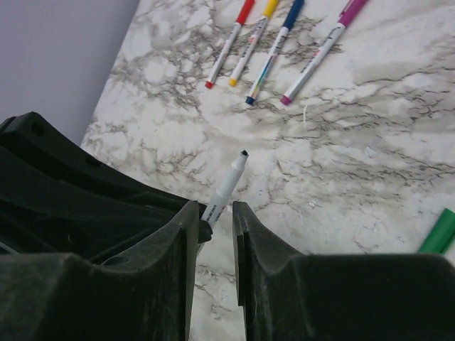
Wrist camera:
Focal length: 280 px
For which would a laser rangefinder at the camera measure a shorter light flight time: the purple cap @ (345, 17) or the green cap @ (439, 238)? the green cap
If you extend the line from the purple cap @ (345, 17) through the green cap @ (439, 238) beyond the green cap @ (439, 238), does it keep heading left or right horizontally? right
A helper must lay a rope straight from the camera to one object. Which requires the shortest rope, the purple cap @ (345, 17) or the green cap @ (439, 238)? the green cap
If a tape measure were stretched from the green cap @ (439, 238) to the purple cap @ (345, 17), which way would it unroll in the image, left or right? left
